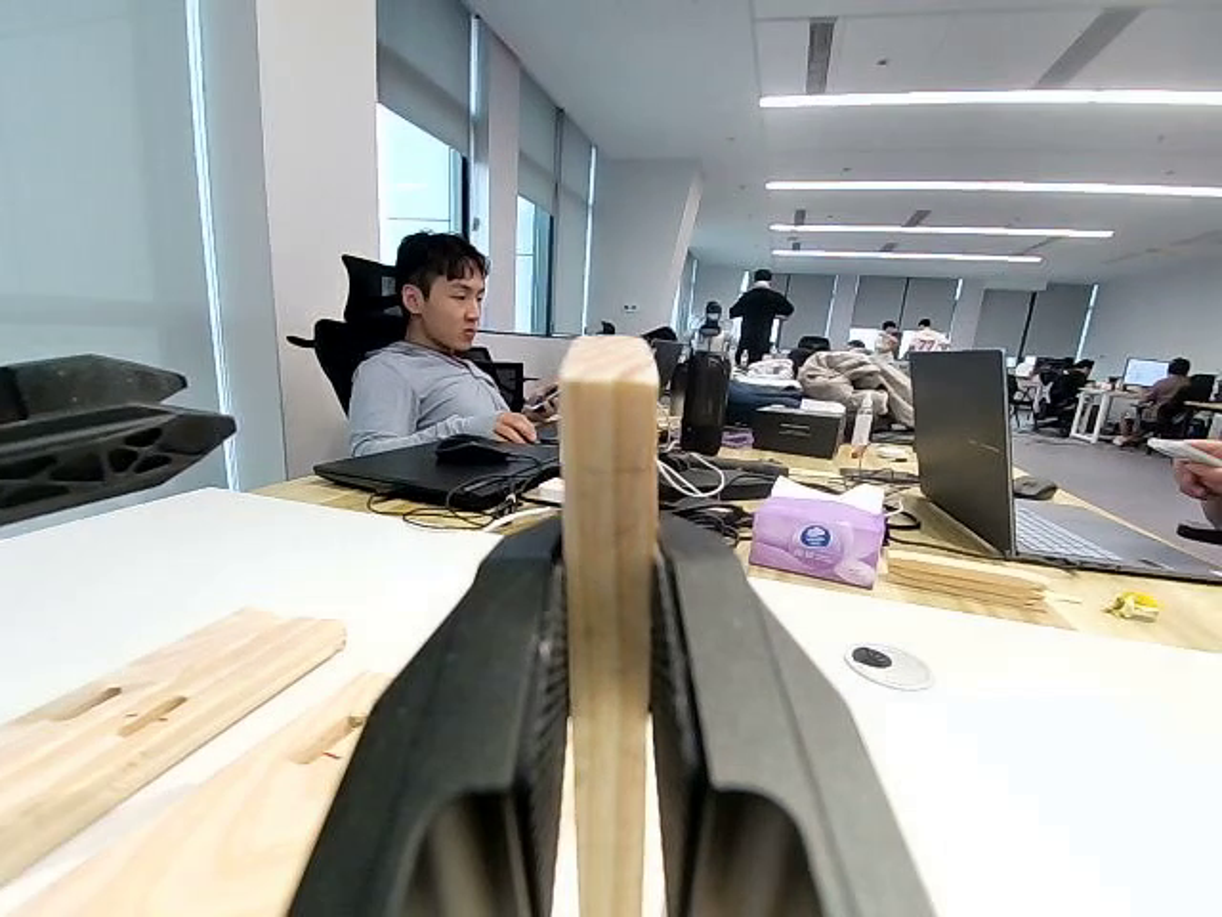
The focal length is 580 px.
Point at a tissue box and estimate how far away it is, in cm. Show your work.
Location: (829, 539)
Edge pixels: (809, 574), (824, 501)
Span in pixels = sqrt((824 - 809)**2 + (574 - 501)**2) = 75 px
True span ~ 7.5 cm
Distance from the camera = focal length * true span / span in pixels = 580 * 7.5 / 75 = 58.0 cm
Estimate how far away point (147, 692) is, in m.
0.288
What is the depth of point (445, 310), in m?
1.330
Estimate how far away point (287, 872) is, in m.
0.196
